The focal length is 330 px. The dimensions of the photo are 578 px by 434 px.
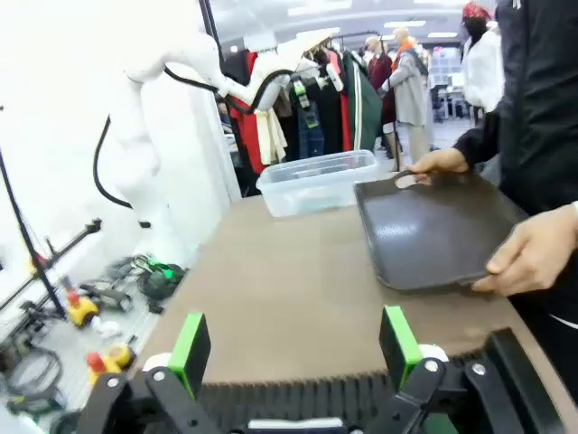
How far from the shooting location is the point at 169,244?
1.010 meters

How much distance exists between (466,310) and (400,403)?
1.336ft

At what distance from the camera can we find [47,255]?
1.052 metres

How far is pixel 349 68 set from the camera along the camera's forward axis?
5.598 ft

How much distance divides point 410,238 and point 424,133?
2.627 m

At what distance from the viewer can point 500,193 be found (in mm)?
520

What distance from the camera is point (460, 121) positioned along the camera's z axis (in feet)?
16.287

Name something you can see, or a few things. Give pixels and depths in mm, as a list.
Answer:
- rack (298, 398): 340 mm

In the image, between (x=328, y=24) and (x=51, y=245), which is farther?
(x=328, y=24)

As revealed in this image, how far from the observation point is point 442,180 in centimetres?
65.5

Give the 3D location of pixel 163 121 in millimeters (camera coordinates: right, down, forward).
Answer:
(-780, -639, 1863)

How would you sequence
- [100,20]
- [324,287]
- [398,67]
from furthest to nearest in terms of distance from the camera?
1. [398,67]
2. [100,20]
3. [324,287]

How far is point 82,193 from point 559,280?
1742 millimetres

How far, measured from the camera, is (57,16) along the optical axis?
1.079 metres

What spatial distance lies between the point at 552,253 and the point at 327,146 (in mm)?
1693

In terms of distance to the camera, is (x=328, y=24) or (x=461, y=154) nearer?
(x=461, y=154)

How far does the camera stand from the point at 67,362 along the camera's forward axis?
0.656 m

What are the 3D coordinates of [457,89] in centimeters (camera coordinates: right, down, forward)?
(311.7, -249.4, 515.1)
